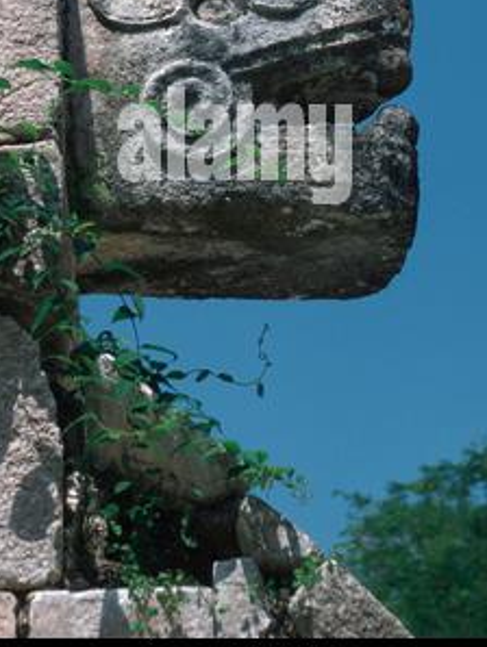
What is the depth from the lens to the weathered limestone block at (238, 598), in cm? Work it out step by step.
Opposite edges: (241, 558), (241, 638)
Actual size across the view ~ 17.6 cm
Size in the image = 638 - 558 = 80 px
Focal length ~ 2010 px
Distance from the camera = focal length * actual size / size in the image = 2010 * 17.6 / 80 = 442.2 cm
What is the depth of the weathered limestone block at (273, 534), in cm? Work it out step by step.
Opposite edges: (240, 500), (318, 563)
Actual size across the view ~ 23.6 cm
Size in the image = sqrt((318 - 240)**2 + (563 - 500)**2) = 100 px
Distance from the camera = focal length * actual size / size in the image = 2010 * 23.6 / 100 = 474.4 cm
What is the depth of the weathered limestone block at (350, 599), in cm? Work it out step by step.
Opposite edges: (288, 617), (399, 618)
Actual size across the view ~ 25.2 cm
Size in the image = sqrt((399 - 288)**2 + (618 - 617)**2) = 111 px
Distance from the camera = focal length * actual size / size in the image = 2010 * 25.2 / 111 = 456.3 cm
